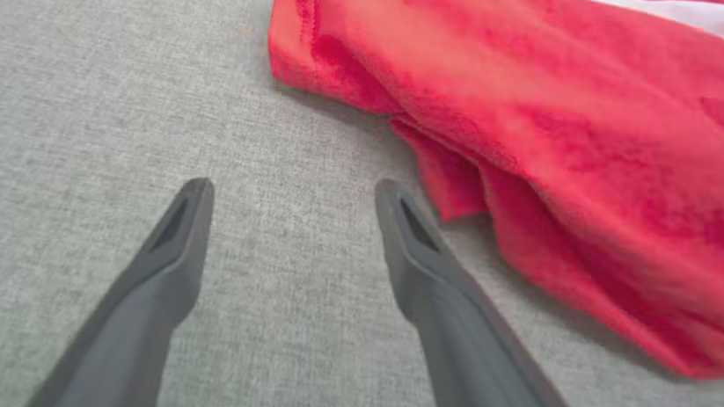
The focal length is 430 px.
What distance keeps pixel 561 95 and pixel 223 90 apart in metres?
0.117

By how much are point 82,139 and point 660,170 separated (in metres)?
0.177

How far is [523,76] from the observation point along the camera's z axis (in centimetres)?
14.9

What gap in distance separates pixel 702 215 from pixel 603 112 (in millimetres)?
40

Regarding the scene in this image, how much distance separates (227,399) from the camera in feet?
0.336

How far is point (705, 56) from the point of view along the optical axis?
6.74 inches

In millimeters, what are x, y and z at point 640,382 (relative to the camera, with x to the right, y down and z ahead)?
(83, 53, 142)

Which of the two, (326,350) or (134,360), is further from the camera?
(326,350)

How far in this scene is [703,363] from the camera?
14.2cm

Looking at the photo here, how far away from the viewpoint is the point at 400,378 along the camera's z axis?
120mm

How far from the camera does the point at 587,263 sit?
14.3cm

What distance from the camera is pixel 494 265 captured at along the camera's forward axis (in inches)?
5.89

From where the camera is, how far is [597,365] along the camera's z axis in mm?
140

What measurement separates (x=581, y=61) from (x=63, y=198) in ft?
0.562

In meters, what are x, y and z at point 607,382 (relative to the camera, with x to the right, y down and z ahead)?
(0.071, 0.052, 0.138)

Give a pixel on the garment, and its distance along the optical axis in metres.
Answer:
[581, 149], 0.139 metres

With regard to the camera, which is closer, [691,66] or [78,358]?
[78,358]

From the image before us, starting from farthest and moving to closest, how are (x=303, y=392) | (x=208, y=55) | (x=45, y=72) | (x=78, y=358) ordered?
1. (x=208, y=55)
2. (x=45, y=72)
3. (x=303, y=392)
4. (x=78, y=358)
